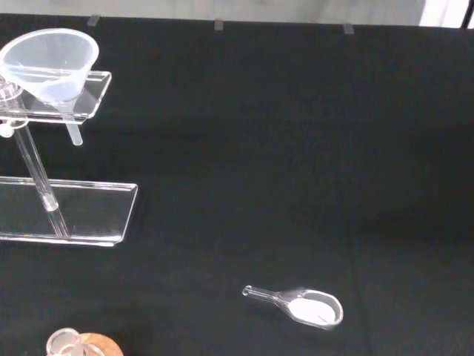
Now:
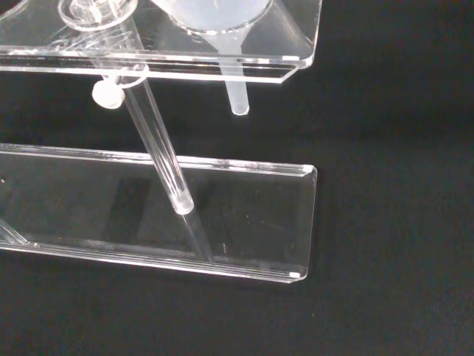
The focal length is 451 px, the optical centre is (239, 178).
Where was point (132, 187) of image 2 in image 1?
[18, 197]
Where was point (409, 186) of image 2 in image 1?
[189, 195]
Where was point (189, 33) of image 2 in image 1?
[45, 103]
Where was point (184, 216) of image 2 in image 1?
[51, 212]
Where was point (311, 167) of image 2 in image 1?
[134, 185]
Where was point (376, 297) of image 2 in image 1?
[159, 249]
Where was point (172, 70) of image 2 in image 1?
[38, 118]
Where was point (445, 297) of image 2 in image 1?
[196, 248]
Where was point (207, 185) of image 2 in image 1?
[68, 196]
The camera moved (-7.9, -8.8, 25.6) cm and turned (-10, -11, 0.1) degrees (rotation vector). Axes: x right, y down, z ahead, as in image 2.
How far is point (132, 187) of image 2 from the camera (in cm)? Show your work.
In image 1: (18, 197)
Lens distortion: small
Without the rotation = (18, 197) rotated by (10, 11, -0.1) degrees = (116, 119)
Shift in y = 119 - 187 = -68 px
Pixels from centre = 119 - 178 = -59 px
Depth = (focal length * move down - pixels from centre * move ahead) / shift = (451 * (-8.8) - (-59) * 25.6) / (-68) = (-3968.8 - (-1510.4)) / (-68) = -2458.4 / (-68) = 36.2 cm
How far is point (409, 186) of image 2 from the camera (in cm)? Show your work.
In image 1: (189, 195)
Lens distortion: small
Without the rotation = (189, 195) rotated by (10, 11, -0.1) degrees = (276, 116)
Shift in x = 276 - 409 = -133 px
Pixels from centre = 276 - 239 = 37 px
Depth = (focal length * move right - pixels from centre * move ahead) / shift = (451 * (-7.9) - 37 * 25.6) / (-133) = (-3562.9 - 947.2) / (-133) = -4510.1 / (-133) = 33.9 cm
